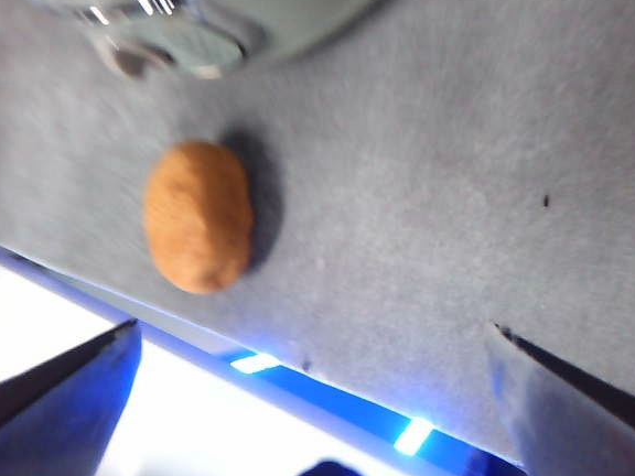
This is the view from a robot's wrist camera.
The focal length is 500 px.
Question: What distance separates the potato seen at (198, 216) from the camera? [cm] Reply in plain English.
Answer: The potato seen at (198, 216) appears at a camera distance of 28.2 cm.

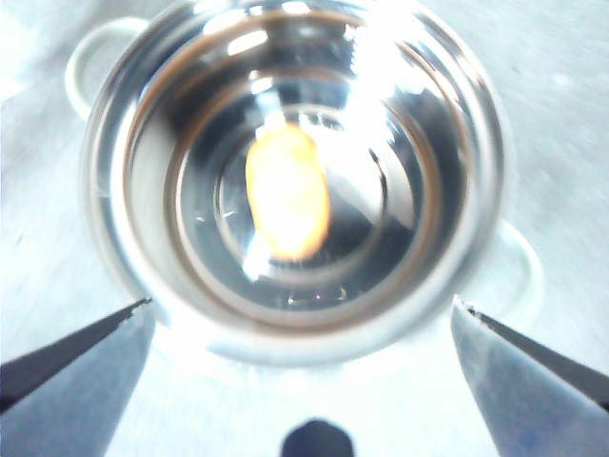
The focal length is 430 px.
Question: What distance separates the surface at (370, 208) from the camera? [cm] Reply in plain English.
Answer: The surface at (370, 208) appears at a camera distance of 33.5 cm.

